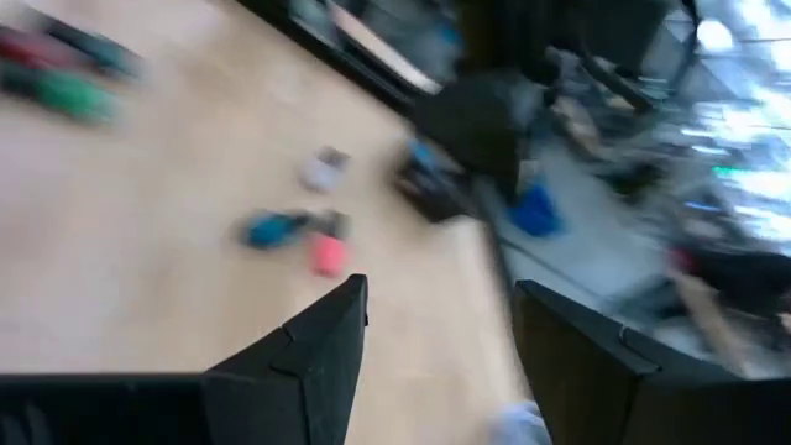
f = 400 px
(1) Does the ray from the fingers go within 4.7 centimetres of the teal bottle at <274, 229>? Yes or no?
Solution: no
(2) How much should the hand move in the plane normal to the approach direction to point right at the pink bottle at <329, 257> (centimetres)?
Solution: 6.4 centimetres left / 7.7 centimetres down
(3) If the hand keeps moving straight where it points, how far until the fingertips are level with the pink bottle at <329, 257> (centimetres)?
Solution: roughly 18.8 centimetres
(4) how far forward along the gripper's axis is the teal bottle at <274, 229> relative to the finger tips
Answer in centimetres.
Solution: roughly 17.1 centimetres
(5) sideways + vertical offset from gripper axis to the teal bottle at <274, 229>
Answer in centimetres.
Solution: 9.8 centimetres left / 4.7 centimetres down
